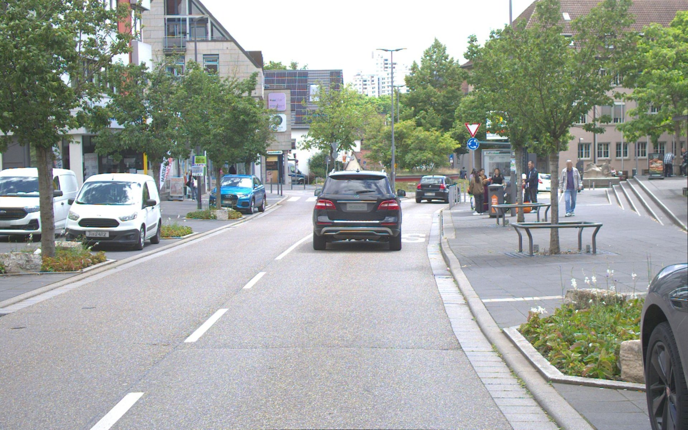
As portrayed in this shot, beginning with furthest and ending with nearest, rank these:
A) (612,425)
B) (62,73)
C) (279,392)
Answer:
(62,73), (279,392), (612,425)

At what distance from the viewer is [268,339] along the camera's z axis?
12.3 metres

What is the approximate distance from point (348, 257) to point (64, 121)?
6.06m

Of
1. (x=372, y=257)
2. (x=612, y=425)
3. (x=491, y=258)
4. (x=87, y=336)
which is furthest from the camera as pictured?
(x=372, y=257)

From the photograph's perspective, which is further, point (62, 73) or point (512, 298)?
point (62, 73)

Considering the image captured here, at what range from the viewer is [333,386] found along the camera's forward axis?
946 centimetres

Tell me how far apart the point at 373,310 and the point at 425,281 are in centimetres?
394

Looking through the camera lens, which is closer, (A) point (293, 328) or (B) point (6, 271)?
(A) point (293, 328)

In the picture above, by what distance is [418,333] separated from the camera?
1261 cm

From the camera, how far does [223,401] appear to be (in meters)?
8.69

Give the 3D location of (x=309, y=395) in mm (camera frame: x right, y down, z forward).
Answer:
(-241, 1355, 9053)

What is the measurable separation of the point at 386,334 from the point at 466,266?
27.8ft

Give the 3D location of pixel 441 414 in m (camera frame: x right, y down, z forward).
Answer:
(0.69, 1.39, 8.44)

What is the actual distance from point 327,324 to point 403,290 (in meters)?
4.23

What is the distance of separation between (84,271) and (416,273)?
18.7ft

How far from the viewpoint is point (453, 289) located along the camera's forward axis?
17.6 meters

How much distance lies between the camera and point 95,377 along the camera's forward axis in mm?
9874

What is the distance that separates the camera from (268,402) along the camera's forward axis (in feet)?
28.7

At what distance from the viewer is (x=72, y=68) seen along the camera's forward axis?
23331 millimetres

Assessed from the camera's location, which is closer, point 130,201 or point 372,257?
point 372,257

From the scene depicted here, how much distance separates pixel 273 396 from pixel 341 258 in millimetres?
14748

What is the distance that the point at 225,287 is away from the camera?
60.0 ft

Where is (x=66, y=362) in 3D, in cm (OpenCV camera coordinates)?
(-243, 134, 1086)
